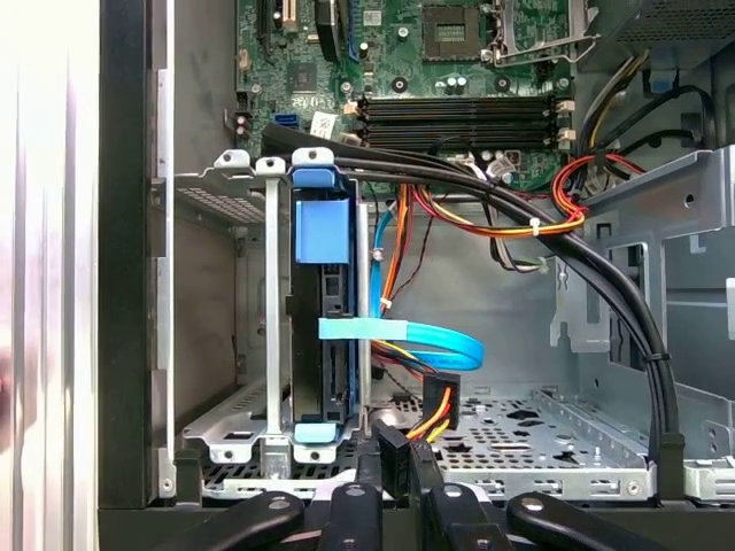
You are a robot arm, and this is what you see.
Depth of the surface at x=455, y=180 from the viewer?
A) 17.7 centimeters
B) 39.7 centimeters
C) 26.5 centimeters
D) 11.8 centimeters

C

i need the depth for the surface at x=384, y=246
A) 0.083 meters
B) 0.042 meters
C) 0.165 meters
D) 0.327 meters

D

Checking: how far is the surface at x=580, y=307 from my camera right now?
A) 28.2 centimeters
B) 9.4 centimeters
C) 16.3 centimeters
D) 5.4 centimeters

A

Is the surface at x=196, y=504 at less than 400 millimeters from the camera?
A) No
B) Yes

B

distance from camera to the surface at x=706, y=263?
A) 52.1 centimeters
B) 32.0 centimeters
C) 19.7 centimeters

C

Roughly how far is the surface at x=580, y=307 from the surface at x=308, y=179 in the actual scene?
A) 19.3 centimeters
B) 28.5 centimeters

A

